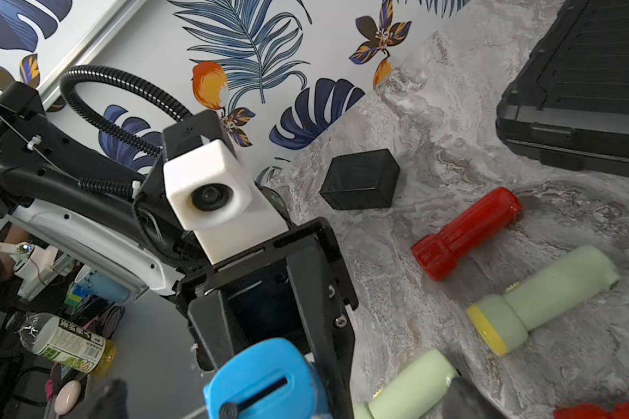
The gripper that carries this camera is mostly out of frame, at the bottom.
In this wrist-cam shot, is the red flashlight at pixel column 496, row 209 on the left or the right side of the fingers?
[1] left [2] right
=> 2
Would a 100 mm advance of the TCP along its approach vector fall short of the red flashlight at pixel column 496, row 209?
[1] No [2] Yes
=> 2
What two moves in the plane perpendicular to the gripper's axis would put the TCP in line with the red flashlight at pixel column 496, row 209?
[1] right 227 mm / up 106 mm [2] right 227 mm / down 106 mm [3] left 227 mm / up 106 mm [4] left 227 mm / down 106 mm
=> 2
